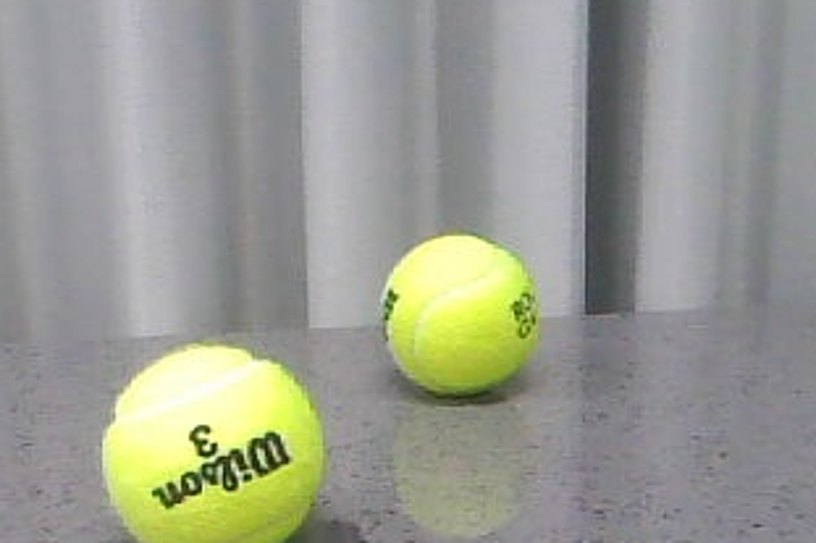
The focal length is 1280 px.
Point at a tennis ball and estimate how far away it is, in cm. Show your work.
Pixel: (213, 457)
Edge pixels: (111, 419), (318, 495)
Size in the image = sqrt((318 - 111)^2 + (495 - 419)^2) = 221 px
Real size: about 6.7 cm
Distance = focal length * real size / size in the image = 1280 * 6.7 / 221 = 38.8 cm
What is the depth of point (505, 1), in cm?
65.1
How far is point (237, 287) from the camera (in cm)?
70.3
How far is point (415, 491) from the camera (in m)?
0.456
